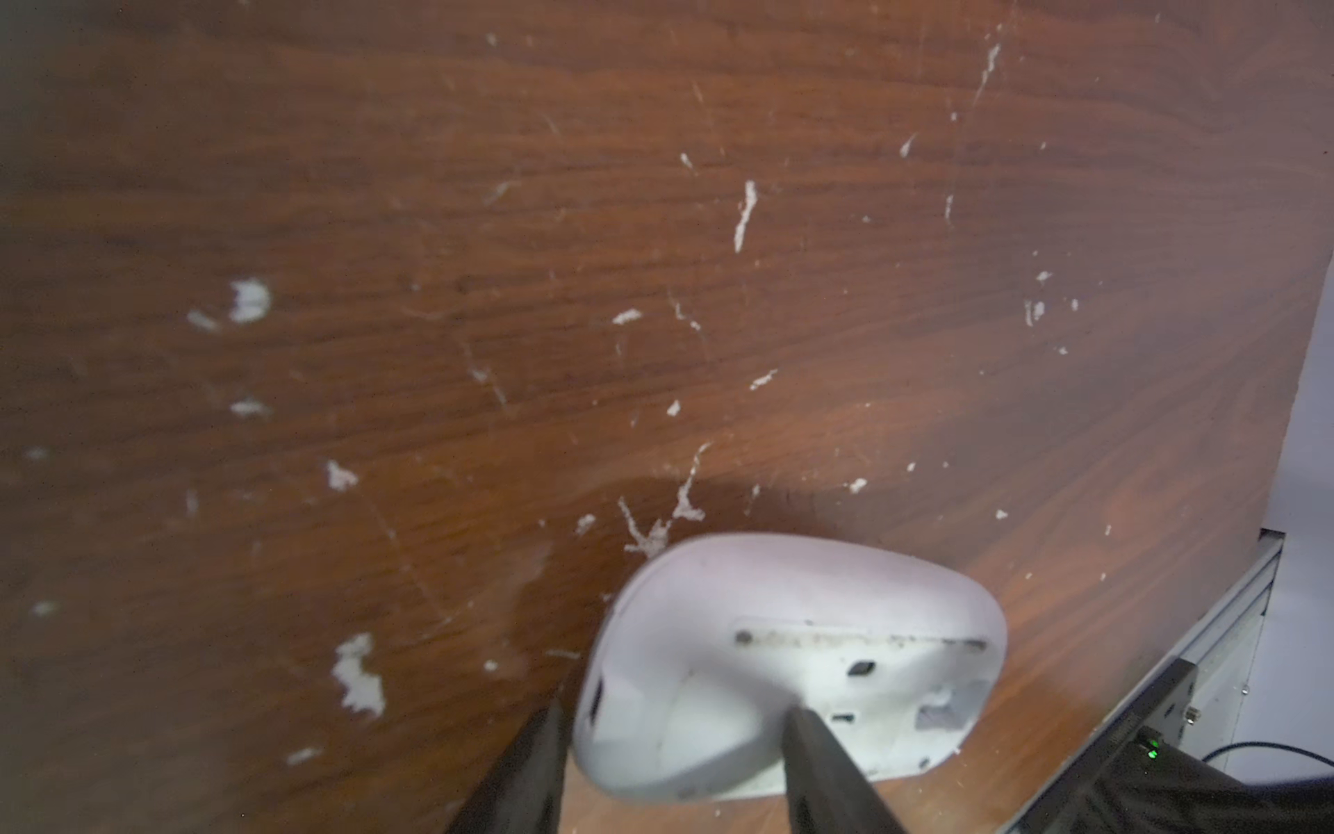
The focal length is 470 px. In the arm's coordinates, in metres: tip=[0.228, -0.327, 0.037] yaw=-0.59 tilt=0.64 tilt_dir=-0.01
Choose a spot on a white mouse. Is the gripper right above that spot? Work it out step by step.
White mouse: at (752, 623)
Spot straight below the gripper: (667, 705)
Error right in the picture ≈ 0.010 m
Error up in the picture ≈ 0.019 m
Picture right, in the arm's axes = (cos(yaw), sin(yaw)) = (cos(-0.59), sin(-0.59)) = (0.831, -0.556)
Picture up, in the arm's axes = (-sin(yaw), cos(yaw)) = (0.556, 0.831)
Move = error right × picture right + error up × picture up = 0.010 × (0.831, -0.556) + 0.019 × (0.556, 0.831) = (0.019, 0.010) m
New position = tip + move = (0.228, -0.327) + (0.019, 0.010) = (0.247, -0.317) m
Distance to move = √(0.019² + 0.010²) = 0.021 m
Lined up (within 0.02 m)? 0.021 ≥ 0.02, so no
